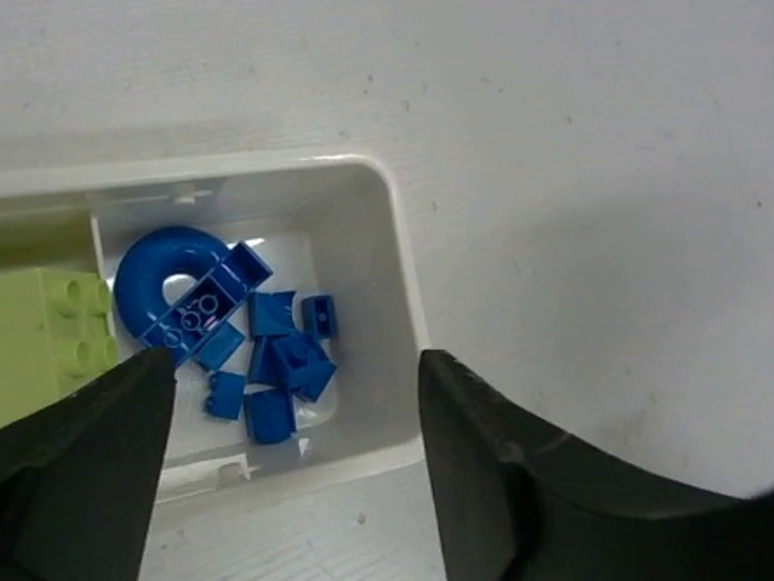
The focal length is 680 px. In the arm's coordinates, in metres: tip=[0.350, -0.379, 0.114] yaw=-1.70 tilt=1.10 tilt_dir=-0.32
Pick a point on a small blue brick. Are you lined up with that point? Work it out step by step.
Small blue brick: at (228, 385)
Where the gripper would land, going straight down: (222, 382)
Error right in the picture ≈ 0.002 m
Error up in the picture ≈ -0.001 m
Picture right, in the arm's axes = (cos(yaw), sin(yaw)) = (cos(-1.70), sin(-1.70)) = (-0.129, -0.992)
Picture up, in the arm's axes = (-sin(yaw), cos(yaw)) = (0.992, -0.129)
Move = error right × picture right + error up × picture up = 0.002 × (-0.129, -0.992) + (-0.001) × (0.992, -0.129) = (-0.001, -0.002) m
Goal = tip + move = (0.350, -0.379) + (-0.001, -0.002) = (0.349, -0.381) m
Distance to move = √((-0.001)² + (-0.002)²) = 0.002 m
Lined up (within 0.02 m)? 0.002 < 0.02, so yes
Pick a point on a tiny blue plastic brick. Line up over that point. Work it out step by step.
Tiny blue plastic brick: at (270, 414)
Where the gripper would land, going straight down: (222, 382)
Error right in the picture ≈ 0.018 m
Error up in the picture ≈ -0.011 m
Picture right, in the arm's axes = (cos(yaw), sin(yaw)) = (cos(-1.70), sin(-1.70)) = (-0.129, -0.992)
Picture up, in the arm's axes = (-sin(yaw), cos(yaw)) = (0.992, -0.129)
Move = error right × picture right + error up × picture up = 0.018 × (-0.129, -0.992) + (-0.011) × (0.992, -0.129) = (-0.013, -0.016) m
Goal = tip + move = (0.350, -0.379) + (-0.013, -0.016) = (0.337, -0.395) m
Distance to move = √((-0.013)² + (-0.016)²) = 0.021 m
Lined up before the move (within 0.02 m)? 0.021 ≥ 0.02, so no
